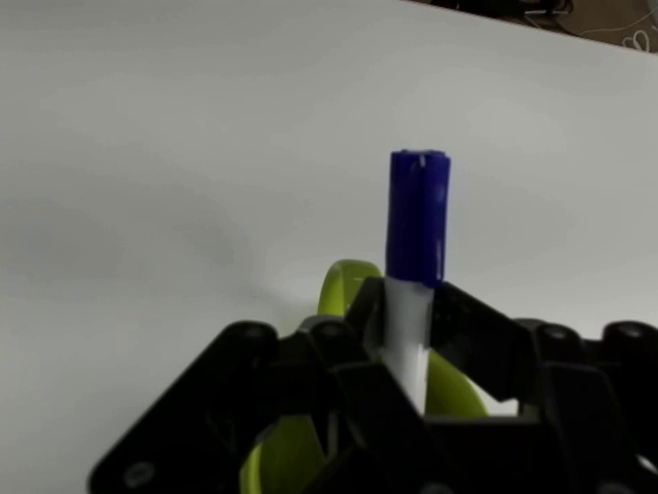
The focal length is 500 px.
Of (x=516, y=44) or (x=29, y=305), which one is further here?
(x=516, y=44)

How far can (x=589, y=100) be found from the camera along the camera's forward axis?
0.338 meters

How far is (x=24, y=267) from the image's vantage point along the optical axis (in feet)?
0.797

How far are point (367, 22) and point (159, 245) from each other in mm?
192

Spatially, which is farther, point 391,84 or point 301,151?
point 391,84

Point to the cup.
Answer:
(286, 453)

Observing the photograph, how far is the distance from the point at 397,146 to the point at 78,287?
191 millimetres

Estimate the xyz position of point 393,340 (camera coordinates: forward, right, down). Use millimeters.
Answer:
(160, 20, 30)

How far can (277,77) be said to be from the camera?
0.981 feet

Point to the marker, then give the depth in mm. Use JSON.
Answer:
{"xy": [417, 217], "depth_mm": 153}

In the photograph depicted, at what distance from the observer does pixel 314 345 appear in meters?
0.120

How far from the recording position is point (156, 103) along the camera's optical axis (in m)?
0.280

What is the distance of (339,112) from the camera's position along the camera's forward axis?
0.985 ft

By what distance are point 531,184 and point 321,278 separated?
146 mm

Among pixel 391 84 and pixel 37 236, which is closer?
pixel 37 236

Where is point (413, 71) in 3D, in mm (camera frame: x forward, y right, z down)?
(318, 53, -110)

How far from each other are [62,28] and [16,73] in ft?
0.120

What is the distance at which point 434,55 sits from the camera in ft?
1.065

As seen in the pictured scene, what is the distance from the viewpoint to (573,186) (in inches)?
12.46
